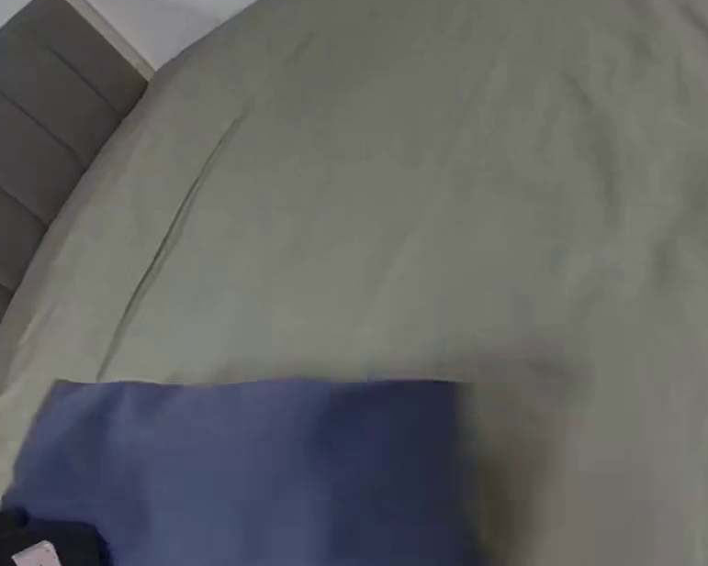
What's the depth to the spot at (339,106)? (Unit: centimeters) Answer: 41.9 centimeters, roughly.
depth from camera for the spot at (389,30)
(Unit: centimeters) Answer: The camera is 48.0 centimeters from the spot at (389,30).
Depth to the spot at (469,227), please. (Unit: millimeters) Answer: Around 252 millimeters.
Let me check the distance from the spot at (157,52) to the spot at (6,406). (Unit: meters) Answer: My estimate is 0.959 meters.
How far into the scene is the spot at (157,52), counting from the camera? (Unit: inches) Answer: Maybe 46.4 inches.
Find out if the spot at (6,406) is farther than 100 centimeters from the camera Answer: nope
